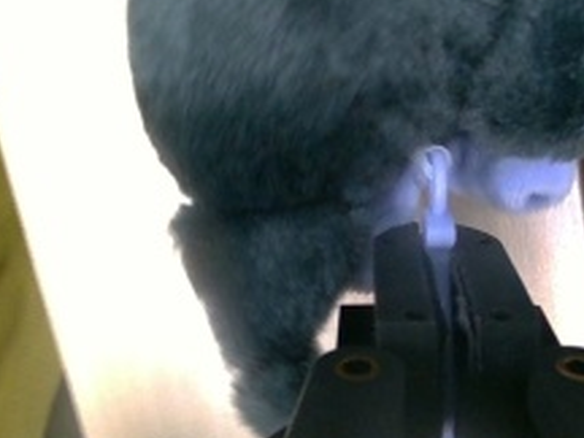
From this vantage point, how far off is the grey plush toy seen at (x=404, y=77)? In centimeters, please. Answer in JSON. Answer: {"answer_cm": 9.3}
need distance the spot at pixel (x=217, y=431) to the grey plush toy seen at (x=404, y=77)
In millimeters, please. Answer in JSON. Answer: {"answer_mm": 122}
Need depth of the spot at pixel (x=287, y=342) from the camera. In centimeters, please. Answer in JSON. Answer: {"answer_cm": 10.8}
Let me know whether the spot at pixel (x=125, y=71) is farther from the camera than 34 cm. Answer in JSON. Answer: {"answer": false}
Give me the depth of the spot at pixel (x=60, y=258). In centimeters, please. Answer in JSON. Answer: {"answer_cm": 17.8}
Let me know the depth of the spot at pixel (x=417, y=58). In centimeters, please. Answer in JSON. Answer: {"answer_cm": 9.8}
